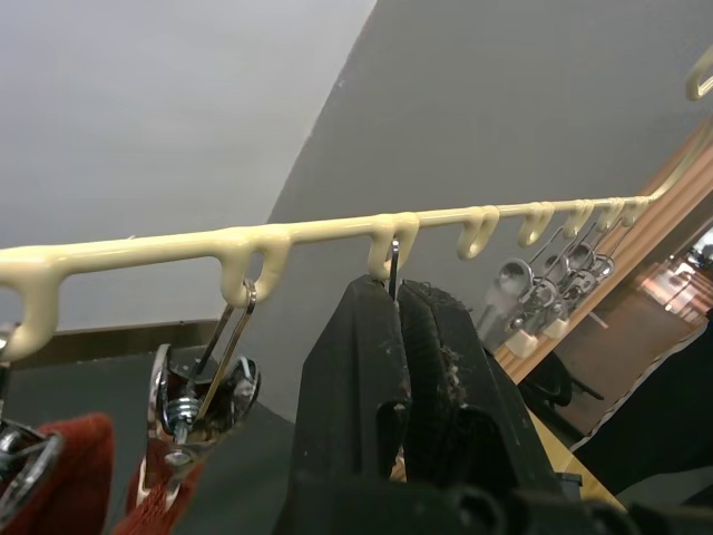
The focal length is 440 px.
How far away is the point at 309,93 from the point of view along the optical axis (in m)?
0.83

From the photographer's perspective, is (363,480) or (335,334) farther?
(335,334)

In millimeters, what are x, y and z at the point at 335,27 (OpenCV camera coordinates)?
(-30, -418, 764)

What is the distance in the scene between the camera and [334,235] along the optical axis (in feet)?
0.32

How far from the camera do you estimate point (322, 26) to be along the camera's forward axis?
2.449ft

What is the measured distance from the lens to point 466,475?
6.6 cm

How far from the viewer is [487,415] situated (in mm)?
64

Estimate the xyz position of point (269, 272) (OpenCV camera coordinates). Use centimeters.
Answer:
(-1.8, 0.1, 9.4)

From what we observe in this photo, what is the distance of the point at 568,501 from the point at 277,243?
0.07m

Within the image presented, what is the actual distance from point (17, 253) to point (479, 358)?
3.05 inches

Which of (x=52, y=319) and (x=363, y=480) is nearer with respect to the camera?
(x=363, y=480)

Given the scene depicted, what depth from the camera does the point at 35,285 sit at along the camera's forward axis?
0.07 metres

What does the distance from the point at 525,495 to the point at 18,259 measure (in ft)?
0.27

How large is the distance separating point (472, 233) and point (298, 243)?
61 millimetres

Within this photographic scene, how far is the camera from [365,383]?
6.5 centimetres

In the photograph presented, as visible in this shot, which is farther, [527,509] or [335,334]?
[335,334]

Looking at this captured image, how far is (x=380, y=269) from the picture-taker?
10.3cm

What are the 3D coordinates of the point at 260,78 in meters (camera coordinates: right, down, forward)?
(-0.158, -0.322, 0.750)

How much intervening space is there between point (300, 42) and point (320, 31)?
0.04 m

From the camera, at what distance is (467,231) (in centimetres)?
13.3
